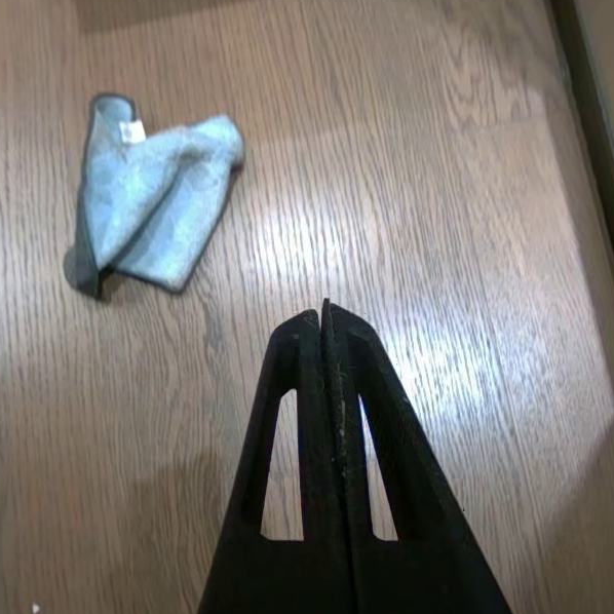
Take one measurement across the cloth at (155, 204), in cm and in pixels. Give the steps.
Real size ≈ 12.8 cm
Edges: (80, 191), (219, 215)
Apparent size = sqrt((219 - 80)^2 + (215 - 191)^2) = 141 px
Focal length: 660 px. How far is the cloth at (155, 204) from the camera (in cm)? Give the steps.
Depth = focal length * real size / apparent size = 660 * 12.8 / 141 = 59.9 cm
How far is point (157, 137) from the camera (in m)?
0.602
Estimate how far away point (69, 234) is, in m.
0.653
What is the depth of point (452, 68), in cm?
65.0
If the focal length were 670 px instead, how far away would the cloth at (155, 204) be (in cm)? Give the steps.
Depth = focal length * real size / apparent size = 670 * 12.8 / 141 = 60.8 cm
